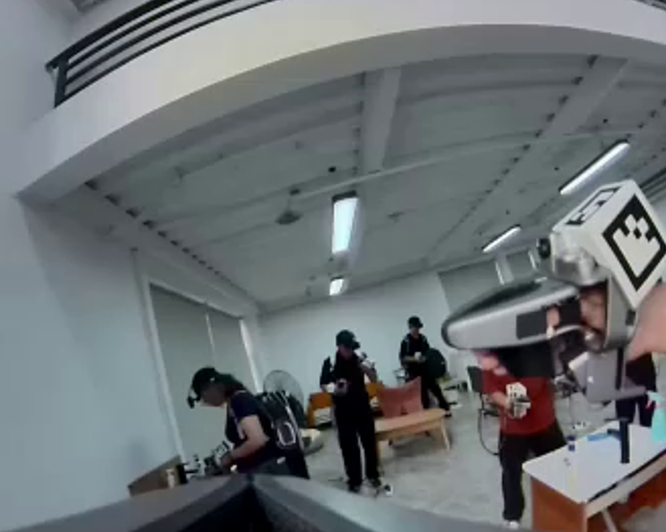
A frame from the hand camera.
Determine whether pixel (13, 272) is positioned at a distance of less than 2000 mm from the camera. Yes
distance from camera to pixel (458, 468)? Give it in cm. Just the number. 254.7
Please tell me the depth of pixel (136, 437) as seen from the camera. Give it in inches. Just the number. 54.0
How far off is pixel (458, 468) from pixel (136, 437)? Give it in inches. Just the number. 111.6
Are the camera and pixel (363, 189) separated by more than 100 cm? Yes
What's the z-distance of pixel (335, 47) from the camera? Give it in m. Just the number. 1.173
